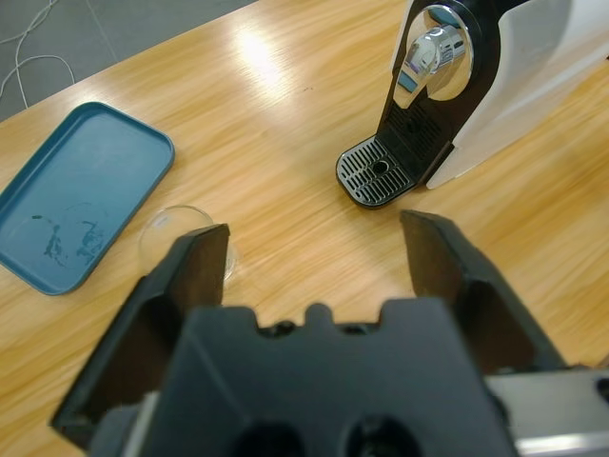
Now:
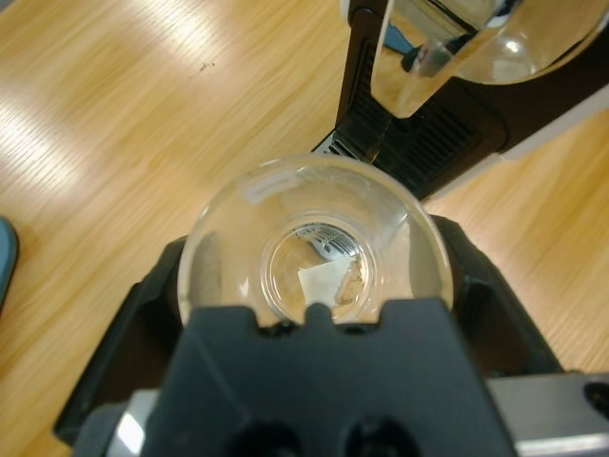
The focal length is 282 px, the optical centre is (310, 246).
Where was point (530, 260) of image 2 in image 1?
[487, 241]
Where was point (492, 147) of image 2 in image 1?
[448, 136]
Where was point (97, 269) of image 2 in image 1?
[216, 184]
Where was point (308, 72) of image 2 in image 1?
[367, 104]
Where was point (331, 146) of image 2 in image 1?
[372, 143]
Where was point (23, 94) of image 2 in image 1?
[196, 79]
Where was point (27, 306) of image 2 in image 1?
[168, 194]
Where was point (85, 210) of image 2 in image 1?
[217, 150]
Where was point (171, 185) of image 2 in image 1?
[271, 148]
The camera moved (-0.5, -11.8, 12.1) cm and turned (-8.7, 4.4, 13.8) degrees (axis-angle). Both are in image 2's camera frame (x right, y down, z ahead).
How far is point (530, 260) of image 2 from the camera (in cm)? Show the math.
Same point in image 1: (487, 241)
Lens distortion: small
With the camera's turn undone = (487, 241) rotated by (8.7, -4.4, -13.8) degrees = (451, 160)
Parallax in y = 160 - 260 = -100 px
Pixels from centre = 160 - 246 = -86 px
Depth = (focal length · move down - pixels from centre · move ahead) / parallax = (282 · (-11.8) - (-86) · 12.1) / (-100) = (-3327.6 - (-1040.6)) / (-100) = -2287 / (-100) = 22.9 cm
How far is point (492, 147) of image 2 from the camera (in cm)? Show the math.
Same point in image 1: (448, 136)
Lens distortion: small
With the camera's turn undone = (448, 136) rotated by (8.7, -4.4, -13.8) degrees = (396, 58)
Parallax in x = 396 - 492 = -96 px
Pixels from centre = 396 - 310 = 86 px
Depth = (focal length · move right - pixels from centre · move ahead) / parallax = (282 · (-0.5) - 86 · 12.1) / (-96) = (-141 - 1040.6) / (-96) = -1181.6 / (-96) = 12.3 cm
